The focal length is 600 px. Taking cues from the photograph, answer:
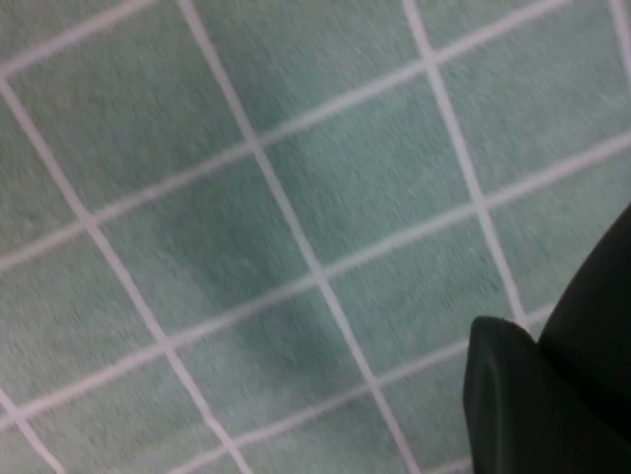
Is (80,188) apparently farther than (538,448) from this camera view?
Yes

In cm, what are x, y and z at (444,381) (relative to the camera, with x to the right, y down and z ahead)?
(3.8, 3.8, 16.8)

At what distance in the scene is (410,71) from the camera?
142 millimetres

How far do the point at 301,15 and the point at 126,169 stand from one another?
0.179ft

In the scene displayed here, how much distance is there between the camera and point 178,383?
163 mm

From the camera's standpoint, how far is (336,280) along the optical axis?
6.18 inches

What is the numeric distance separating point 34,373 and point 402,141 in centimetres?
11.4

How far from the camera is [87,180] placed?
0.476ft

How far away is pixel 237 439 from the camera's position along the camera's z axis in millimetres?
170

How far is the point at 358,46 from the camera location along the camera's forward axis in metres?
0.139

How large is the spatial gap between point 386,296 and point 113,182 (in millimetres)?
75

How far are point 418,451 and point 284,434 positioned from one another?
3.9 centimetres

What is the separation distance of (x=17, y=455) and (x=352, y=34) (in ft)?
0.470

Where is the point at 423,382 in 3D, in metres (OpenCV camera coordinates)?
(0.032, 0.038, 0.167)

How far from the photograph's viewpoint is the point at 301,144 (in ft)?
0.476

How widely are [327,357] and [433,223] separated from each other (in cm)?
4.6

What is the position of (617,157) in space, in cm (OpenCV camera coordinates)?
(7.6, -2.2, 14.9)

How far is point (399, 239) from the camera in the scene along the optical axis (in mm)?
155

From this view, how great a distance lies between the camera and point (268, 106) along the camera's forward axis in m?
0.142
